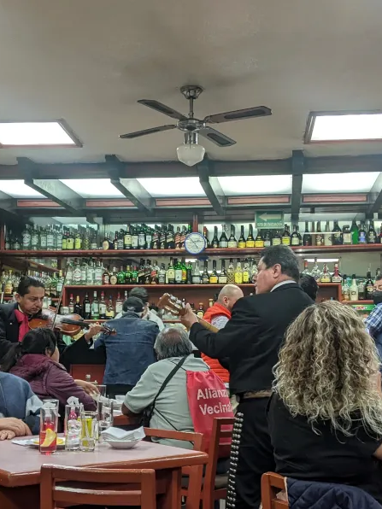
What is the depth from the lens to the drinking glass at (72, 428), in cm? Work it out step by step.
Edges: (74, 402), (71, 450)
True span across the line of sight: about 21.0 cm
Span in pixels = sqrt((74 - 71)^2 + (450 - 402)^2) = 48 px
Focal length: about 630 px
Distance = focal length * true span / span in pixels = 630 * 21.0 / 48 = 275.6 cm
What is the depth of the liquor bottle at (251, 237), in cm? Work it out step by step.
Edges: (251, 223), (250, 247)
True span across the line of sight: about 33.0 cm
Span in pixels = sqrt((251 - 250)^2 + (247 - 223)^2) = 24 px
Distance = focal length * true span / span in pixels = 630 * 33.0 / 24 = 866.2 cm
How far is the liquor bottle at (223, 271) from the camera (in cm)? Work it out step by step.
Edges: (219, 259), (224, 284)
True span across the line of sight: about 33.9 cm
Span in pixels = sqrt((224 - 219)^2 + (284 - 259)^2) = 25 px
Distance = focal length * true span / span in pixels = 630 * 33.9 / 25 = 854.3 cm
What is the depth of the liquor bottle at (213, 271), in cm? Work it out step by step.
Edges: (213, 259), (213, 283)
True span across the line of sight: about 32.5 cm
Span in pixels = 283 - 259 = 24 px
Distance = focal length * true span / span in pixels = 630 * 32.5 / 24 = 853.1 cm
